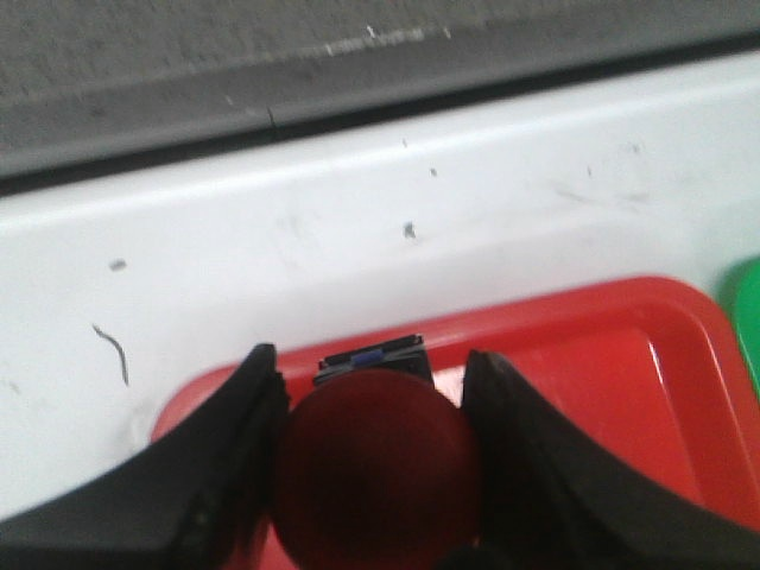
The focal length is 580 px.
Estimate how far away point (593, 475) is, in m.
0.075
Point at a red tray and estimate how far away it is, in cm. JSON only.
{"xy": [618, 344], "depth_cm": 29.0}
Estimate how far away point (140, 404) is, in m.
0.280
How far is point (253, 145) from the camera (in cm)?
31.2
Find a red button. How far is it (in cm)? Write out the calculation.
Location: (378, 469)
Edge pixels: (274, 469), (479, 469)
Size in pixels = 479 - 274 = 205 px
True size: about 3.5 cm
Distance from the camera = focal length * true size / size in pixels = 580 * 3.5 / 205 = 9.9 cm
